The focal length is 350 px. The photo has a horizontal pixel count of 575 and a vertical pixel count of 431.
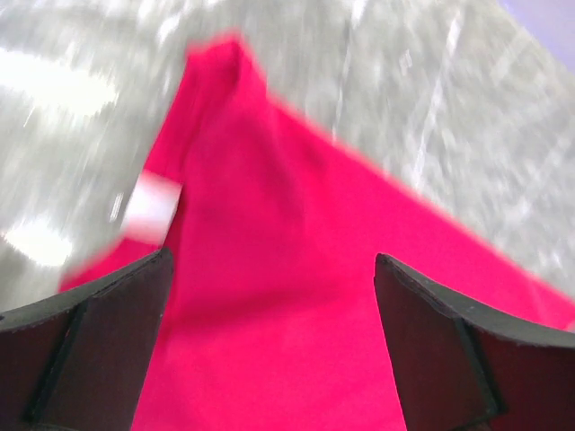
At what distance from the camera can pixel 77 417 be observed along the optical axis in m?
0.085

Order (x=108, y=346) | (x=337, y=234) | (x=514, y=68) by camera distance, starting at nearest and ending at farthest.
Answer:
1. (x=108, y=346)
2. (x=337, y=234)
3. (x=514, y=68)

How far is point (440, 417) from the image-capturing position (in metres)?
0.086

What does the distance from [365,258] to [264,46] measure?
0.195 m

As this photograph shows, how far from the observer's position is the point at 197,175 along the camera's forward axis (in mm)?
241

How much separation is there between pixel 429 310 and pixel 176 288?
8.00 inches

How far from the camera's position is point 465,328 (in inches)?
2.96

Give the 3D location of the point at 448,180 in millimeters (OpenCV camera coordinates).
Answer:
(162, -37, 348)

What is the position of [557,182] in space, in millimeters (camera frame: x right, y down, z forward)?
(329, -43, 421)

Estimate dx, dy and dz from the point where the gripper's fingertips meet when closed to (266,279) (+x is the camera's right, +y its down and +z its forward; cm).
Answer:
(-1.0, 3.3, 13.9)

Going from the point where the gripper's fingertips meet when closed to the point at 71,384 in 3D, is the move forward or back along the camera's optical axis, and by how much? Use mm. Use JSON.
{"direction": "back", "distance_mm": 68}

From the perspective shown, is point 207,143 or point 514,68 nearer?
point 207,143

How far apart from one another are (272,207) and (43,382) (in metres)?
0.207

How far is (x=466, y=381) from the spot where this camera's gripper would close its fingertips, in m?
0.090

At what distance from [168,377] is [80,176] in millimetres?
164

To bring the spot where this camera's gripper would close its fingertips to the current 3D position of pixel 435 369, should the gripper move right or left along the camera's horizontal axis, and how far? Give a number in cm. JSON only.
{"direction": "right", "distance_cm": 4.4}

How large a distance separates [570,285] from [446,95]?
14.96 inches

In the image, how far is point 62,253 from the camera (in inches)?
8.96

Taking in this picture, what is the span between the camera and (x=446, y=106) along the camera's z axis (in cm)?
32.3

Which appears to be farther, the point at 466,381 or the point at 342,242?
the point at 342,242

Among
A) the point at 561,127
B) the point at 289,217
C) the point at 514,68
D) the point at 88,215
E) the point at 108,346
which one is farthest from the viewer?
the point at 561,127

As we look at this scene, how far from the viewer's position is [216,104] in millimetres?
232

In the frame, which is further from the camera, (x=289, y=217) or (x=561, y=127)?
(x=561, y=127)

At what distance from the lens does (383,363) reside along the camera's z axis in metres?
0.369

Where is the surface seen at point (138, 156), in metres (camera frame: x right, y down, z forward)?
(-0.097, -0.040, 0.231)

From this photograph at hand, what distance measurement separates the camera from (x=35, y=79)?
0.652ft

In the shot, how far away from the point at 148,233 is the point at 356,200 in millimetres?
170
